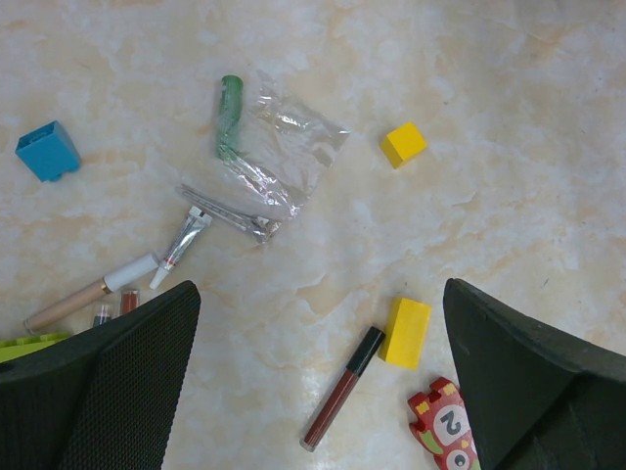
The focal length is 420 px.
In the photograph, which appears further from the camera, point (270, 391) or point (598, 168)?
point (598, 168)

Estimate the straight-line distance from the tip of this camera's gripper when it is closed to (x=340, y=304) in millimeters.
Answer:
195

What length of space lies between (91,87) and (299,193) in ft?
0.643

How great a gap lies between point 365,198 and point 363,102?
8.6cm

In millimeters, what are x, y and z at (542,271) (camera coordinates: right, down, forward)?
(195, 31, 354)

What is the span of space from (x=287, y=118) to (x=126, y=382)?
29.7 centimetres

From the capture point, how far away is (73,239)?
33.5 cm

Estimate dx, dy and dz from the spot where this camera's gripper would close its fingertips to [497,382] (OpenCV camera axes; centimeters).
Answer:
(4.3, 1.7, -4.5)

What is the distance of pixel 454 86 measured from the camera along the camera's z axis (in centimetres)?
37.5

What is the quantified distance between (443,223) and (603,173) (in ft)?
0.517

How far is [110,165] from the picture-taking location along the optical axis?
345mm

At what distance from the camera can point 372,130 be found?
364mm

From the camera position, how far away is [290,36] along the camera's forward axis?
372 millimetres

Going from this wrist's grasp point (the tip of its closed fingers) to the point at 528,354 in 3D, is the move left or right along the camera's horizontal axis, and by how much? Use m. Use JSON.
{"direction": "right", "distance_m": 0.043}

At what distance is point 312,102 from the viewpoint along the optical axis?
36.4cm

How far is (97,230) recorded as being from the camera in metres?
0.337

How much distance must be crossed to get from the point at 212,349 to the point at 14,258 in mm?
170

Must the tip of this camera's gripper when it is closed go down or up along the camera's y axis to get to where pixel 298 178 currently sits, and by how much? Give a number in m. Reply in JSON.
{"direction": "up", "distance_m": 0.066}

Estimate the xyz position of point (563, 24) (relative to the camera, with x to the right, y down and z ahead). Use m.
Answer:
(0.238, -0.199, 0.392)

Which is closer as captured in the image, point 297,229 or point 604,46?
point 297,229

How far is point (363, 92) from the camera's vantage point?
14.50 inches

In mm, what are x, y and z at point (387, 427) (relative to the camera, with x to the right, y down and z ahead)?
(59, 150, 328)

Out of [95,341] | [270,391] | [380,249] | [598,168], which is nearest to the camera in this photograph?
[95,341]

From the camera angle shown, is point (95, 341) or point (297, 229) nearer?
point (95, 341)

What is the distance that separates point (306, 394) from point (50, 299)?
0.211 meters

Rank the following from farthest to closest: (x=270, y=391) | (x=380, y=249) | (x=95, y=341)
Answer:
(x=380, y=249), (x=270, y=391), (x=95, y=341)

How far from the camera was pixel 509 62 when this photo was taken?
0.382 metres
